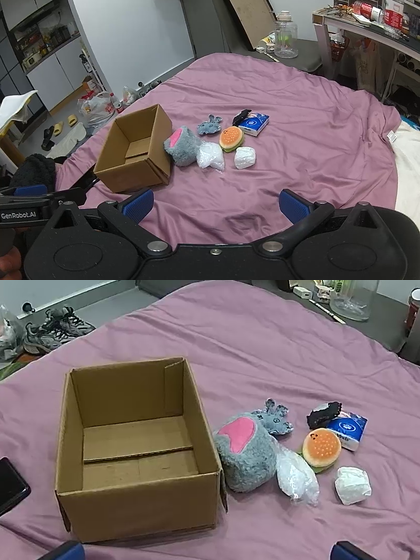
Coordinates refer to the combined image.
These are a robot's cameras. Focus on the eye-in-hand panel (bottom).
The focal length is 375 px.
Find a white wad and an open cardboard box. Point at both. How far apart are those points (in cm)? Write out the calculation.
White wad: at (352, 485), depth ≈ 42.4 cm
Open cardboard box: at (137, 451), depth ≈ 47.1 cm
Offset in the image plane ≈ 26.5 cm
Depth offset = 47.1 - 42.4 = 4.7 cm
Total distance = sqrt(offset in the image plane^2 + depth offset^2) = sqrt(26.5^2 + 4.7^2) = 26.9 cm
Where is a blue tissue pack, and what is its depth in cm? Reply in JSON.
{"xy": [349, 430], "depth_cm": 49.7}
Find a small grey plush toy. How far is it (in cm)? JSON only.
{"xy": [275, 419], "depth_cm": 50.8}
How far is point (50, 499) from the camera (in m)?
0.416
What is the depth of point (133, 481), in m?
0.440
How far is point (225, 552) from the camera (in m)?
0.383
